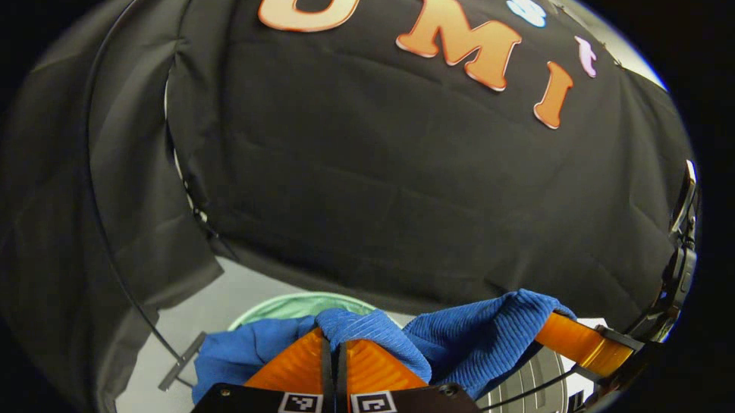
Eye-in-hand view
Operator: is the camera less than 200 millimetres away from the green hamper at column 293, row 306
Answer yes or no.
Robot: no
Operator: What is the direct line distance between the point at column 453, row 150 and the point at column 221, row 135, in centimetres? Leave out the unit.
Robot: 69.9
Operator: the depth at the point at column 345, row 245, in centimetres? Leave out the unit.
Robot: 82.7
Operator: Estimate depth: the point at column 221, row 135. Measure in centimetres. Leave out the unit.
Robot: 62.6
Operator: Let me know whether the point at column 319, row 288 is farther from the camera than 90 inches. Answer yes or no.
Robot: no
